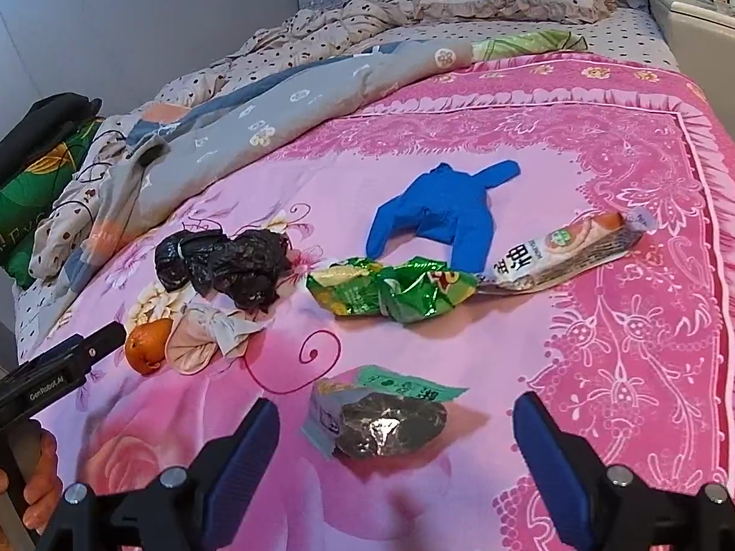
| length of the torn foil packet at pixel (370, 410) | 66mm. |
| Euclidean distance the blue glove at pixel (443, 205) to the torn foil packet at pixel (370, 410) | 181mm. |
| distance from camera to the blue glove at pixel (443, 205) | 286mm. |
